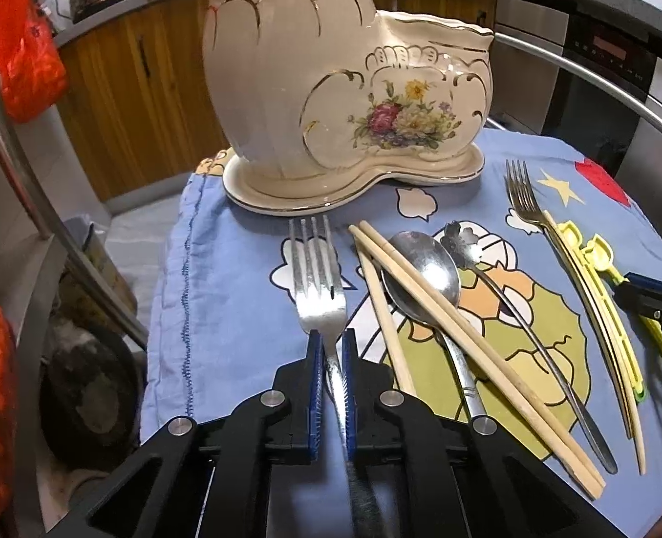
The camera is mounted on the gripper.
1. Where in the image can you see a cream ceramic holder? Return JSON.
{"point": [334, 81]}
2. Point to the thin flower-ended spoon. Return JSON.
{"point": [510, 301]}
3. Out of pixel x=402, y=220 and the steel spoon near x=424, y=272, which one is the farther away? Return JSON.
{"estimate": "pixel x=402, y=220"}
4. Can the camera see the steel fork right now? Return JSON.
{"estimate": true}
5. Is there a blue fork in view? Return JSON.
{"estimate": false}
